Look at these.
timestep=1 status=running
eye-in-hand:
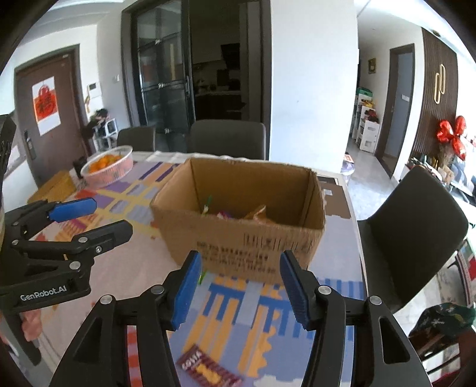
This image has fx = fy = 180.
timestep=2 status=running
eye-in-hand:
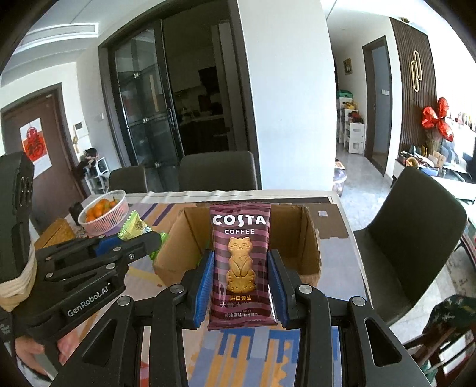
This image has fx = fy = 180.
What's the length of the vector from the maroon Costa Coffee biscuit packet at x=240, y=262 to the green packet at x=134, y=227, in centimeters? 10.9 centimetres
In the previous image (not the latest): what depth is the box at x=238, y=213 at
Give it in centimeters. 39.5 centimetres
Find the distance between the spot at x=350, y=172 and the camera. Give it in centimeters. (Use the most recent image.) 229.7 centimetres
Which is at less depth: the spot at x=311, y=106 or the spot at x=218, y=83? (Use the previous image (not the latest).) the spot at x=311, y=106
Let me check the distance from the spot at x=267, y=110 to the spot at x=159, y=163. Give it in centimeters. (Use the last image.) 125.7 centimetres
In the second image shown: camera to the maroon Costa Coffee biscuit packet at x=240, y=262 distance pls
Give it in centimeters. 11.7 centimetres
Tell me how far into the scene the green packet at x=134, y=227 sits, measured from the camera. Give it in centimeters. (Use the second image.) 15.3 centimetres
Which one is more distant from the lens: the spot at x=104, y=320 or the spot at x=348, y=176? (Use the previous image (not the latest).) the spot at x=348, y=176
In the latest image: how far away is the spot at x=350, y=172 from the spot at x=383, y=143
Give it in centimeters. 105.2 centimetres
